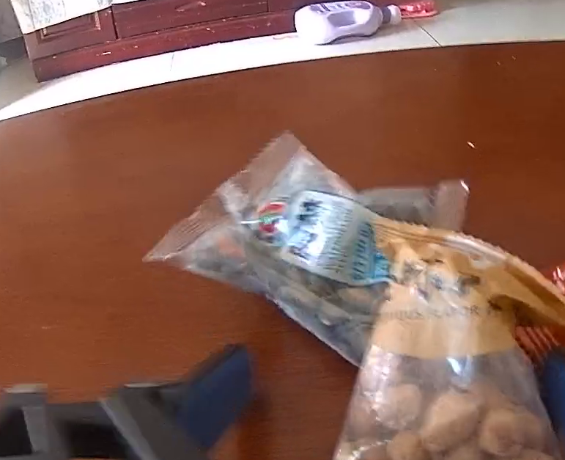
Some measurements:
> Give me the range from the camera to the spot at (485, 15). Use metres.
around 1.727 m
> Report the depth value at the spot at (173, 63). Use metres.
around 1.648 m
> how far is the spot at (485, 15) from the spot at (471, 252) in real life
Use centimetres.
around 189.7 cm
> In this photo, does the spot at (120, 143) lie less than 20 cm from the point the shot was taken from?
no
